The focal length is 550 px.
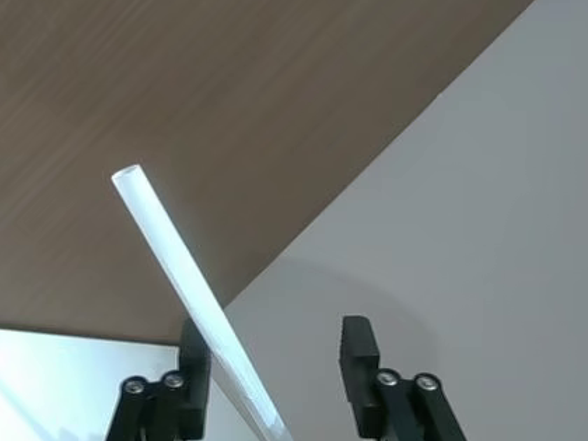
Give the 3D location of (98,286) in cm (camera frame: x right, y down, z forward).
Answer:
(-19.3, 6.5, 53.3)

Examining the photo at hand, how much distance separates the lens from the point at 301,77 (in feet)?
1.654

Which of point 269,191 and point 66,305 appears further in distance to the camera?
point 269,191

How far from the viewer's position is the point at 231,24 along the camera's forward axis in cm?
39.7

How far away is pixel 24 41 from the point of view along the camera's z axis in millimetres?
296

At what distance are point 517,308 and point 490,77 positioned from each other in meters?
0.286

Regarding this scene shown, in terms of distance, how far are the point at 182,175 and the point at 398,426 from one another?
37.9 cm

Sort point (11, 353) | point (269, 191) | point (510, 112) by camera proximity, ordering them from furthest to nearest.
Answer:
point (510, 112), point (269, 191), point (11, 353)

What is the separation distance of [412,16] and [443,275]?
0.314 m

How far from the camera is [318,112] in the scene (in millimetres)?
573

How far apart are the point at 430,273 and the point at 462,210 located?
8.8 cm

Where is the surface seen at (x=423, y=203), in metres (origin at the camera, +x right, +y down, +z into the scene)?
(0.164, -0.021, 0.717)

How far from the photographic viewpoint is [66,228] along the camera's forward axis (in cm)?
43.7

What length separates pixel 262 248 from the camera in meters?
0.726

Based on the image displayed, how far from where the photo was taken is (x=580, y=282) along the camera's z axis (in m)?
0.635

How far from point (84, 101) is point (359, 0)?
9.91 inches

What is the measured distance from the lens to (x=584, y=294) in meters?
0.631

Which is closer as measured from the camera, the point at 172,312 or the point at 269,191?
the point at 269,191

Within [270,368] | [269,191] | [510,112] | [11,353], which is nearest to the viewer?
[11,353]

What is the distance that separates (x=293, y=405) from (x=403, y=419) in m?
0.610

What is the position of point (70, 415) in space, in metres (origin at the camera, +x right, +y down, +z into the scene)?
(-0.192, 0.167, 0.458)

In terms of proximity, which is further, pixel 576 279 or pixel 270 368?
pixel 270 368

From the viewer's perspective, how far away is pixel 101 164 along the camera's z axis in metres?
0.411
